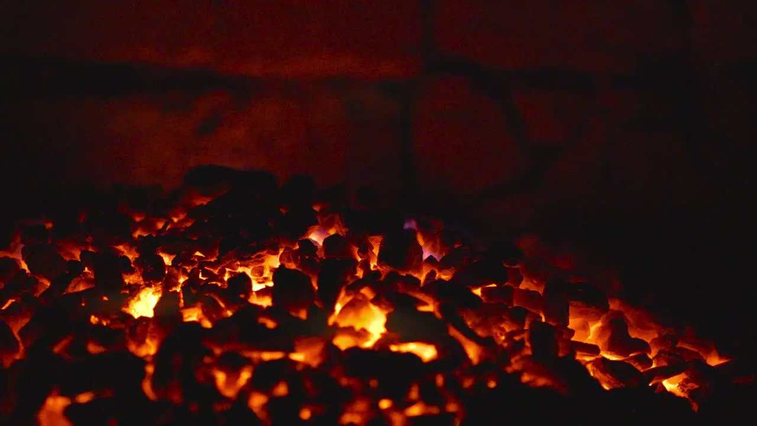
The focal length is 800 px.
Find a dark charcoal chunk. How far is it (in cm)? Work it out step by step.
Location: (103, 374)
Edges: (60, 379), (144, 368)
Span in the image = √((144 − 60)² + (379 − 368)²) = 85 px
Physical span ≈ 5.5 cm
Distance = focal length × physical span ÷ span in the image = 800 × 5.5 ÷ 85 = 51.8 cm
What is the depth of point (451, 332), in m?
0.555
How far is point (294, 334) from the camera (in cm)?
53.9
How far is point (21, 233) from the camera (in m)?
0.674
